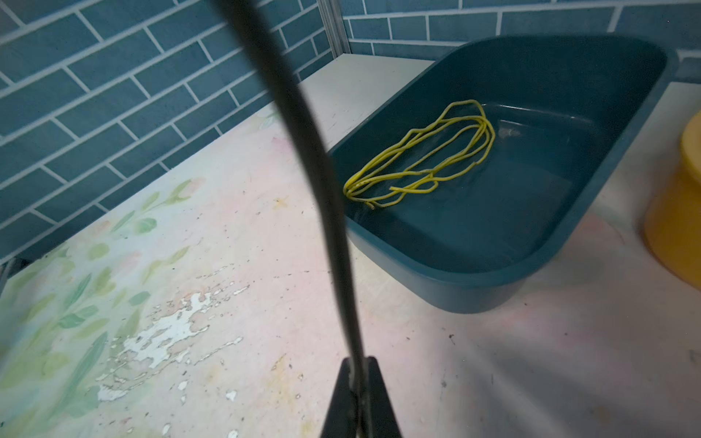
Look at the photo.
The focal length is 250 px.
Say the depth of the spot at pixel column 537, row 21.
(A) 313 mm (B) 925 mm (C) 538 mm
A
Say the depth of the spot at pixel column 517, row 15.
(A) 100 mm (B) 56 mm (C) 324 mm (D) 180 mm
C
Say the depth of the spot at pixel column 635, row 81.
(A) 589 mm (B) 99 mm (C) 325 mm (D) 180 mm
D
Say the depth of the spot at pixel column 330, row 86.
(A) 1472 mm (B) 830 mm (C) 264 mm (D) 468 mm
D
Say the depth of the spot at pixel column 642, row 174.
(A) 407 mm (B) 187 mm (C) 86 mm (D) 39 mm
B
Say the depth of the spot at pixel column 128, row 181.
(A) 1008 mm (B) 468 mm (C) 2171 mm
B
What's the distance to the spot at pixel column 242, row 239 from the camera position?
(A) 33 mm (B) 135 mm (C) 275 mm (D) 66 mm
C
